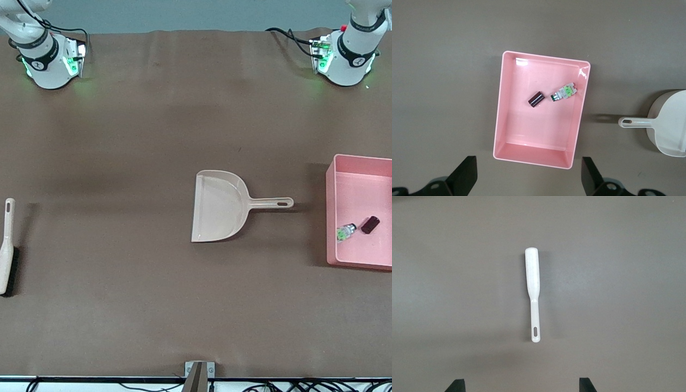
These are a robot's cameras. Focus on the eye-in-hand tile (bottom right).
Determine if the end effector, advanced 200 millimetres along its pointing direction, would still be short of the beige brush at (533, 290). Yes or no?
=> Yes.
